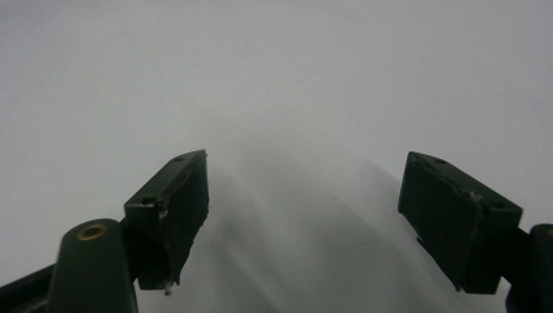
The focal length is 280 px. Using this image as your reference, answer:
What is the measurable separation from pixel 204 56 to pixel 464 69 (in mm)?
169

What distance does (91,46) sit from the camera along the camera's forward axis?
6.88 inches

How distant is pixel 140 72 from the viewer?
0.163m

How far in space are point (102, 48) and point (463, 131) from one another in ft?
0.712

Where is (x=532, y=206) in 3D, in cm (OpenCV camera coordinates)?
(11.8, 2.3, 12.9)

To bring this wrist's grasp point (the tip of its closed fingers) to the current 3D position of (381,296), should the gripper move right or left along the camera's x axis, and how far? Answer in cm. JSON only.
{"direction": "right", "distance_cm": 3.0}

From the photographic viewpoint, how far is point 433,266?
111 millimetres

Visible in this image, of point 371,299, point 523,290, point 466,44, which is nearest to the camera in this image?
point 523,290

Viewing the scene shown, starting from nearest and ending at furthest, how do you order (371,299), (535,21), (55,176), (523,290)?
1. (523,290)
2. (371,299)
3. (55,176)
4. (535,21)

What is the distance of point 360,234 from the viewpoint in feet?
0.383

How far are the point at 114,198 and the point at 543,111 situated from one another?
235 millimetres

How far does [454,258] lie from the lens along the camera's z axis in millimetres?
74

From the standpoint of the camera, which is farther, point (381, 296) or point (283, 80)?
point (283, 80)

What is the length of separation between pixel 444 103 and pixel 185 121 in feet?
0.480

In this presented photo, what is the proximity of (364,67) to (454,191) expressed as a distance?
0.124 meters

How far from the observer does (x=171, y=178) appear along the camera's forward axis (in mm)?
73

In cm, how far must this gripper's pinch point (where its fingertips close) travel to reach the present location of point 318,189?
2.0

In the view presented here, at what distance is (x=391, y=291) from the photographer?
0.105m

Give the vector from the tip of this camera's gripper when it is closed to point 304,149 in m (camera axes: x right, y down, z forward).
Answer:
(0.005, -0.010, 0.027)

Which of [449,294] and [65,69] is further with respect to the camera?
[65,69]

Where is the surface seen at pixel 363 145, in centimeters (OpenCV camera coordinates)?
(4.4, -0.5, 14.3)

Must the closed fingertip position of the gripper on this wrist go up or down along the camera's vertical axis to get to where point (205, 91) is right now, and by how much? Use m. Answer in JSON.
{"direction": "up", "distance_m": 0.042}

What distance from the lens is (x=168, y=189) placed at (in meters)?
0.068

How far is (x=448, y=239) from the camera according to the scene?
7.6 centimetres

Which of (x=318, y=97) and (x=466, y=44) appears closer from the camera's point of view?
(x=318, y=97)

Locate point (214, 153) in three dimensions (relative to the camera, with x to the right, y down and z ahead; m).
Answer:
(-0.029, -0.001, 0.135)

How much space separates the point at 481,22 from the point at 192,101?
230 mm
